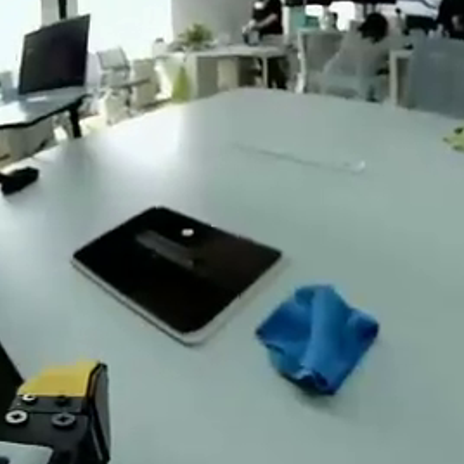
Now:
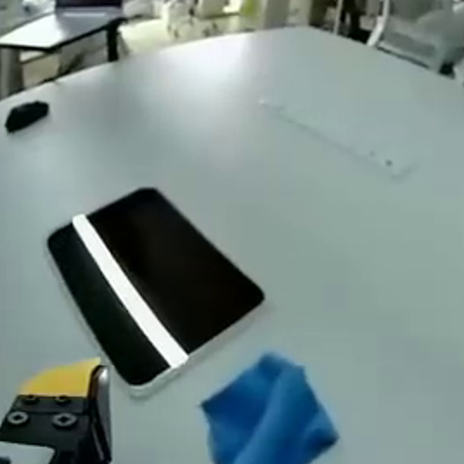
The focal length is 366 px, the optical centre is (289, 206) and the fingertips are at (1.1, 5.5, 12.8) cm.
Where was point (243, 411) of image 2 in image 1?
[293, 329]
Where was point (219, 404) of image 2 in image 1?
[271, 328]
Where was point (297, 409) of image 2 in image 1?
[338, 313]
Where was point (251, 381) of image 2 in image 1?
[292, 308]
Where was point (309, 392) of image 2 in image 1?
[340, 300]
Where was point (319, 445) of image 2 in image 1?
[366, 333]
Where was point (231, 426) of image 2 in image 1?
[288, 340]
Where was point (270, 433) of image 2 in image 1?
[324, 330]
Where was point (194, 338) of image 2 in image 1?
[231, 292]
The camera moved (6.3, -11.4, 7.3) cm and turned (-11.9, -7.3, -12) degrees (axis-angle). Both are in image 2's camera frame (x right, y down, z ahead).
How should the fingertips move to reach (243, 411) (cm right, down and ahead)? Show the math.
In image 1: (293, 329)
Lens distortion: too large to triangulate
Depth by eye ~ 24.7 cm
Right of the camera ~ -3.5 cm
Down from the camera ~ 15.7 cm
From the fingertips = (right, down, depth) - fingertips = (-3.5, 15.7, 24.7) - (1.1, 5.5, 12.8) = (-4.6, 10.2, 11.9) cm
Between the fingers? no
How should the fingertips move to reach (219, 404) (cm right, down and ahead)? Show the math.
In image 1: (271, 328)
Lens distortion: too large to triangulate
Depth by eye ~ 25.2 cm
Right of the camera ~ -5.5 cm
Down from the camera ~ 15.4 cm
From the fingertips = (right, down, depth) - fingertips = (-5.5, 15.4, 25.2) - (1.1, 5.5, 12.8) = (-6.6, 9.9, 12.4) cm
Between the fingers? no
